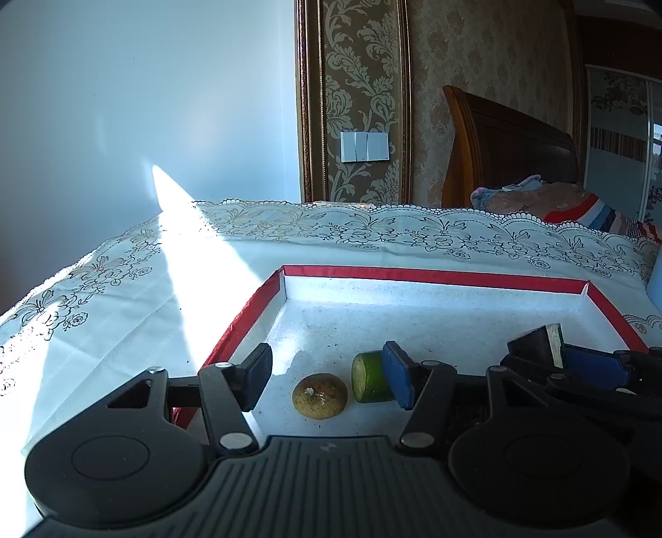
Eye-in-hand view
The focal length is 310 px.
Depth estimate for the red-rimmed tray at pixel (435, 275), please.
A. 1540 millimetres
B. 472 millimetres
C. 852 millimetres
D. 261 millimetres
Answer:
D
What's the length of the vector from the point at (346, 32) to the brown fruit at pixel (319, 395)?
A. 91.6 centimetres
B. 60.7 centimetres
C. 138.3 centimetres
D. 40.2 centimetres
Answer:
A
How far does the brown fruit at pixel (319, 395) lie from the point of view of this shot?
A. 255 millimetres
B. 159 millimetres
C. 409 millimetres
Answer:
B
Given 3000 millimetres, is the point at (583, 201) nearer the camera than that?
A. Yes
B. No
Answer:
A
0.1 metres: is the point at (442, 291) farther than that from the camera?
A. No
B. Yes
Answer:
B
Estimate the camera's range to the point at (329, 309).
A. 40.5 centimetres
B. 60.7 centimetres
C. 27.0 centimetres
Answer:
C
